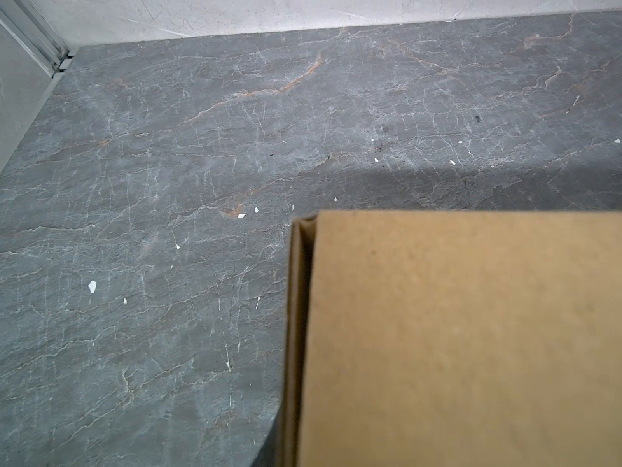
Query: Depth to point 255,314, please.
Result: Around 0.202 meters.
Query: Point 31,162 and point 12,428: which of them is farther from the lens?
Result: Point 31,162.
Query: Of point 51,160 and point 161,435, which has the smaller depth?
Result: Point 161,435.
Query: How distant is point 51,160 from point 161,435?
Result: Around 0.290 meters.
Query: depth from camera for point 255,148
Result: Around 0.270 meters.
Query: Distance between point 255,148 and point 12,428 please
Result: Around 0.262 meters.
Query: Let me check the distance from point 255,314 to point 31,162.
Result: Around 0.301 meters.
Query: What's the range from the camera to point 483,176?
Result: Around 0.231 meters.
